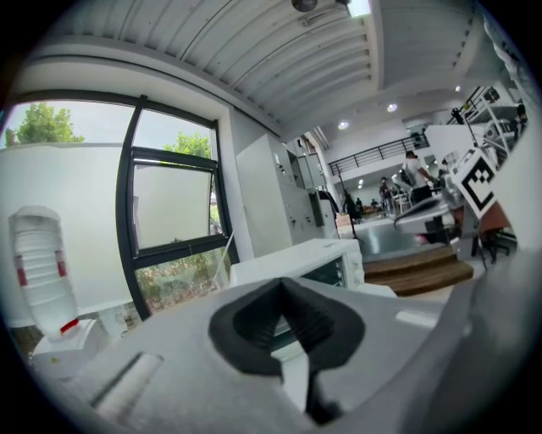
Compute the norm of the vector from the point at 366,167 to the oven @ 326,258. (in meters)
I get 7.21 m.
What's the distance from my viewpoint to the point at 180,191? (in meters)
Somewhere near 1.05 m.
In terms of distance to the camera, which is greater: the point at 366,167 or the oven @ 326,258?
The point at 366,167 is farther.
